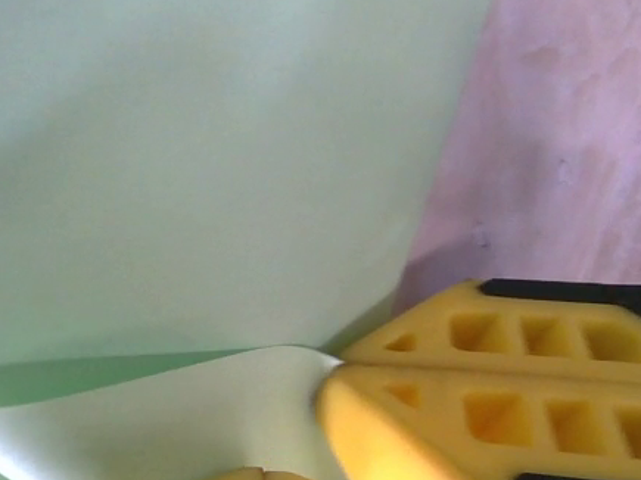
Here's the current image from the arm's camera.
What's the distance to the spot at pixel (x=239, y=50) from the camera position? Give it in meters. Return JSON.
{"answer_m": 0.080}
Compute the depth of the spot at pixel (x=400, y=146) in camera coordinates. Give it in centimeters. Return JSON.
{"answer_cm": 11.7}
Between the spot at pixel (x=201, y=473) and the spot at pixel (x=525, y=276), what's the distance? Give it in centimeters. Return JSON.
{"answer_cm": 13.6}
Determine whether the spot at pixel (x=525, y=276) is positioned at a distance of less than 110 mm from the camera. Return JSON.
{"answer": false}
